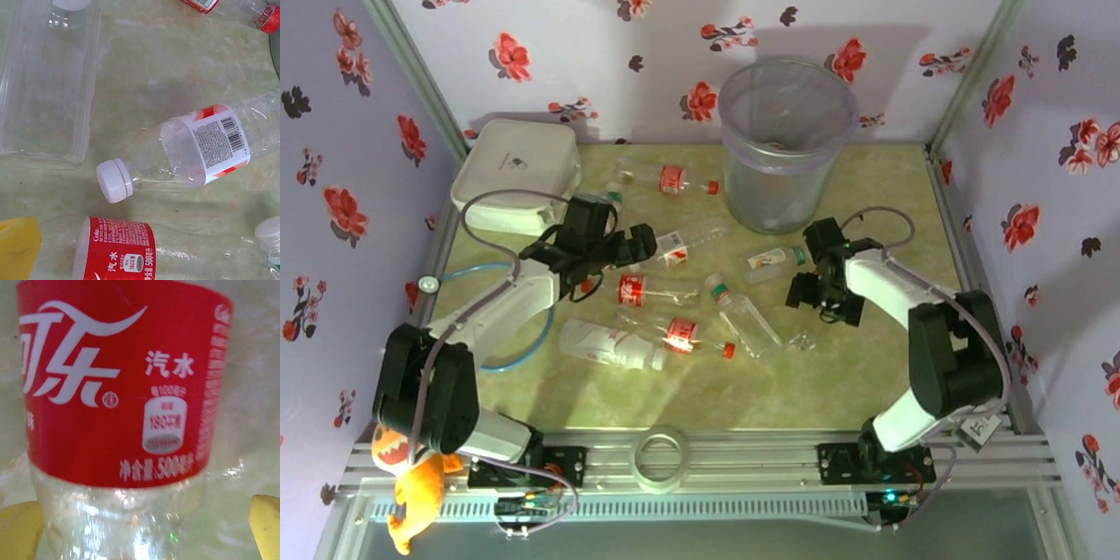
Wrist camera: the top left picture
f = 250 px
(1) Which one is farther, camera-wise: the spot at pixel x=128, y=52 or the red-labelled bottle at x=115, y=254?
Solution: The spot at pixel x=128, y=52
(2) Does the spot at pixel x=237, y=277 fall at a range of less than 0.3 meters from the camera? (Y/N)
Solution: Y
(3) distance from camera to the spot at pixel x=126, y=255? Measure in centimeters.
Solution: 15.9 centimeters
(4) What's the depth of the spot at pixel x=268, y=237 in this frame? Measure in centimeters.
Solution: 22.7 centimeters
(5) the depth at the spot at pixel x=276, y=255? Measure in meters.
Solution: 0.231 meters
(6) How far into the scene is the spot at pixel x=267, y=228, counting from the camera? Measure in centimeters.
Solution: 23.4 centimeters
